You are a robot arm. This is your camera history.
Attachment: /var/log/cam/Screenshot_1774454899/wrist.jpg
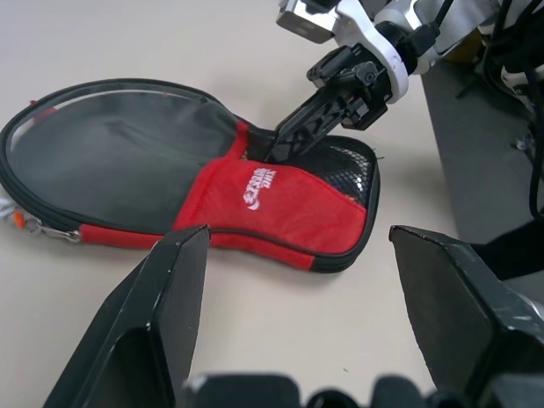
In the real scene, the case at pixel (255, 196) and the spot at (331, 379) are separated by five inches, point to point.
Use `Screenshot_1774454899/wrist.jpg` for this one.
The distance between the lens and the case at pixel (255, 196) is ten inches.
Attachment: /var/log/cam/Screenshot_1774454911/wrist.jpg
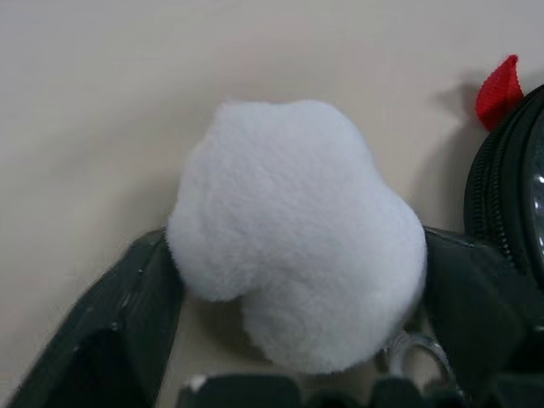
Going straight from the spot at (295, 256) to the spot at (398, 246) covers one inch.
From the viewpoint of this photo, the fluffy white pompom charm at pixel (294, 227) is three inches away.
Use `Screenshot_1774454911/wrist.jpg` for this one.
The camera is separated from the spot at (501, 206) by four inches.
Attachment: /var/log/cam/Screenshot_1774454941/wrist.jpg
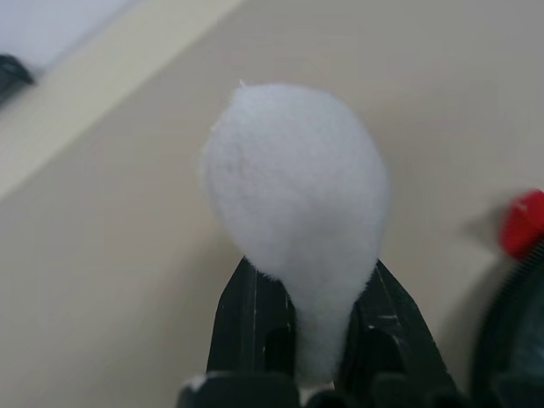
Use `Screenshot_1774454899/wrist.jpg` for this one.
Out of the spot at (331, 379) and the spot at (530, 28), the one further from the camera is the spot at (530, 28).
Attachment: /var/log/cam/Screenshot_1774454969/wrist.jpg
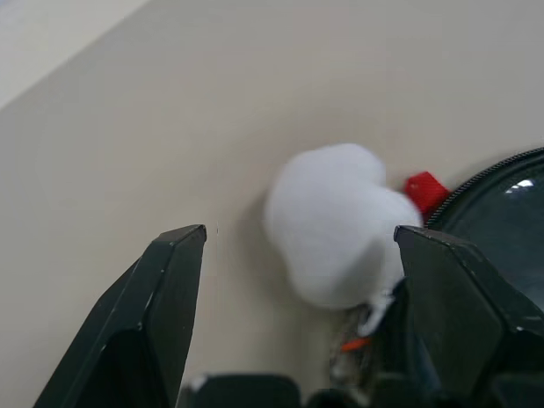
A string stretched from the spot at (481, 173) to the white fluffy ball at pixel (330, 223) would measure three inches.
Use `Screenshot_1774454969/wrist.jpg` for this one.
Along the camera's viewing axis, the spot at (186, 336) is three inches out.
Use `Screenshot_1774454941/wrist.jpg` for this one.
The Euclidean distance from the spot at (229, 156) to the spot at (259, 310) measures one inch.
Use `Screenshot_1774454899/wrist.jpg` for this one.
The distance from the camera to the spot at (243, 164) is ten inches.
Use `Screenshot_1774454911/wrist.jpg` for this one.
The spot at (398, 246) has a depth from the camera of three inches.
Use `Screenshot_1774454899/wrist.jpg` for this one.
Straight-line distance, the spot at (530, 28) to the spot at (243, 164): nine inches.
